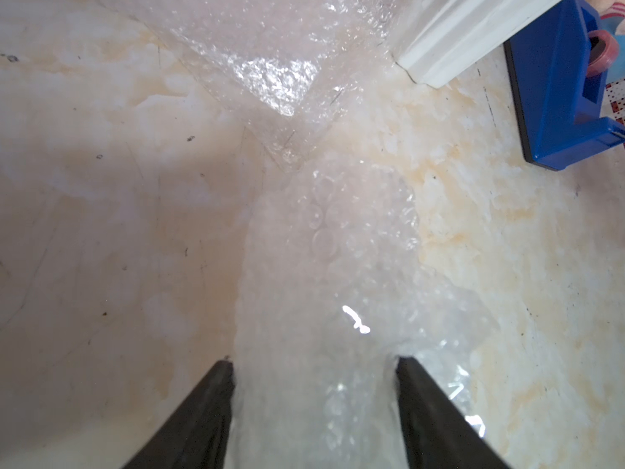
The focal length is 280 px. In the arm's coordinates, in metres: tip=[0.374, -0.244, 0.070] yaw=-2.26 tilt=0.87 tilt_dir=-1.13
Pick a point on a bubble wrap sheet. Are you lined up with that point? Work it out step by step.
Bubble wrap sheet: at (282, 28)
Where the gripper would land if lowered straight down: (262, 350)
Gap right in the picture ≈ -0.007 m, after correcting for the viewing angle (in raw pixels, the point is right of the landing spot)
Gap up in the picture ≈ 0.158 m
Picture right, in the arm's axes = (cos(yaw), sin(yaw)) = (cos(-2.26), sin(-2.26)) = (-0.636, -0.772)
Picture up, in the arm's axes = (-sin(yaw), cos(yaw)) = (0.772, -0.636)
Move = gap right × picture right + gap up × picture up = -0.007 × (-0.636, -0.772) + 0.158 × (0.772, -0.636) = (0.126, -0.095) m
New position = tip + move = (0.374, -0.244) + (0.126, -0.095) = (0.500, -0.339) m
Distance to move = √(0.126² + (-0.095)²) = 0.158 m
Lined up (within 0.02 m)? 0.158 ≥ 0.02, so no
